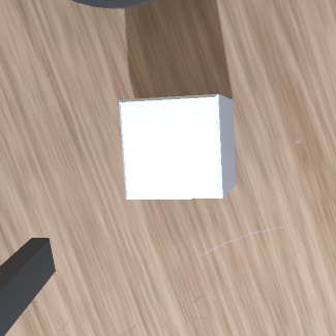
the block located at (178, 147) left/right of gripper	left
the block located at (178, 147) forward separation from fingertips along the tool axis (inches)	1.9
